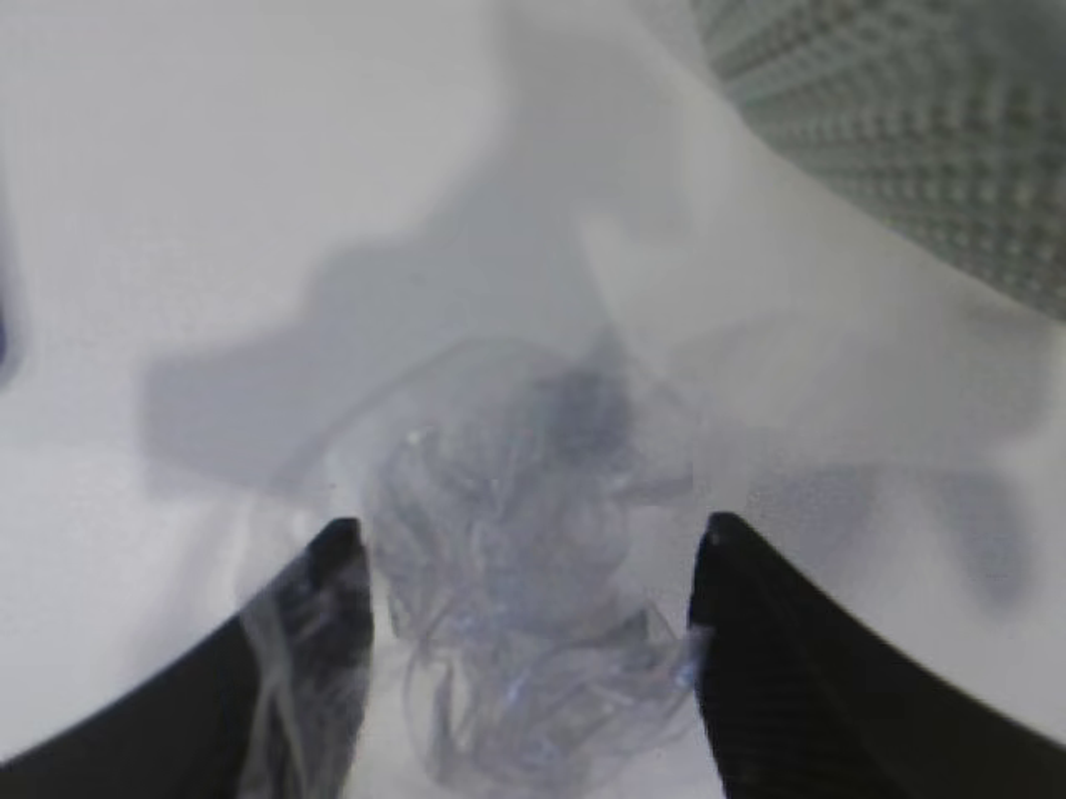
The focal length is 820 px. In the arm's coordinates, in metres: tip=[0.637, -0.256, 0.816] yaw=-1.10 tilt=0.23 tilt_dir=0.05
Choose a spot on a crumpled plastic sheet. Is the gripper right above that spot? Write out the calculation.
Crumpled plastic sheet: at (525, 585)
Going straight down, the gripper lands at: (523, 521)
Offset right in the image: about 0.000 m
Offset up in the image: about -0.009 m
Image right, in the arm's axes = (cos(yaw), sin(yaw)) = (cos(-1.10), sin(-1.10)) = (0.454, -0.891)
Image up, in the arm's axes = (-sin(yaw), cos(yaw)) = (0.891, 0.454)
Move = offset right * image right + offset up * image up = 0.000 * (0.454, -0.891) + (-0.009) * (0.891, 0.454) = (-0.008, -0.004) m
Target = tip + move = (0.637, -0.256) + (-0.008, -0.004) = (0.629, -0.260) m
Length of the move = sqrt((-0.008)^2 + (-0.004)^2) = 0.009 m
Lined up (within 0.02 m)? 0.009 < 0.02, so yes
